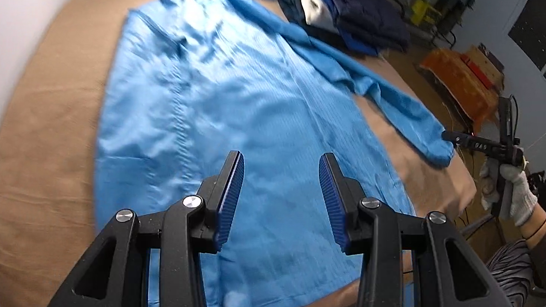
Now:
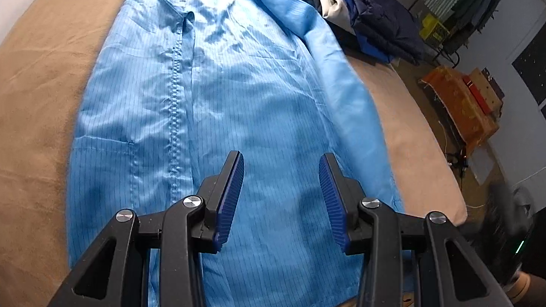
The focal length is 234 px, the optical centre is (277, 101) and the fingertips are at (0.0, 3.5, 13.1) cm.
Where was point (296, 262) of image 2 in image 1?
[303, 247]
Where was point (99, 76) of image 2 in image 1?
[111, 106]
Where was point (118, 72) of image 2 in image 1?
[126, 99]
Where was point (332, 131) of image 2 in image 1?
[325, 126]
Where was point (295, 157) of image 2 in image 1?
[291, 154]
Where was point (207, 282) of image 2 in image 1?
[221, 270]
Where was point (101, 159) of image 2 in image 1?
[121, 175]
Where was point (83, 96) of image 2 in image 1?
[99, 124]
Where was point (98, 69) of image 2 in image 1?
[108, 100]
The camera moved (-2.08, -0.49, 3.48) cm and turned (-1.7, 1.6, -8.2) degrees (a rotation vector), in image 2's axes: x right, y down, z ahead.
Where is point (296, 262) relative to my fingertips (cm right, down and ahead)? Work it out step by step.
Match in image 1: (303, 247)
Lens distortion: too large to triangulate
Depth ~ 20.0 cm
Right of the camera ~ 2.0 cm
Down from the camera ~ 16.8 cm
Offset = (right, down, depth) - fingertips = (2.0, 16.8, 20.0) - (0.0, 3.5, 13.1) = (2.0, 13.3, 6.9) cm
Would the fingertips close on that exact spot? no
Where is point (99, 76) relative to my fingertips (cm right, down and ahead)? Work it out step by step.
Match in image 1: (111, 106)
Lens distortion: too large to triangulate
Depth ~ 20.8 cm
Right of the camera ~ -20.2 cm
Down from the camera ~ -2.8 cm
Offset = (right, down, depth) - fingertips = (-20.2, -2.8, 20.8) - (0.0, 3.5, 13.1) = (-20.2, -6.3, 7.7) cm
Would the fingertips close on that exact spot? no
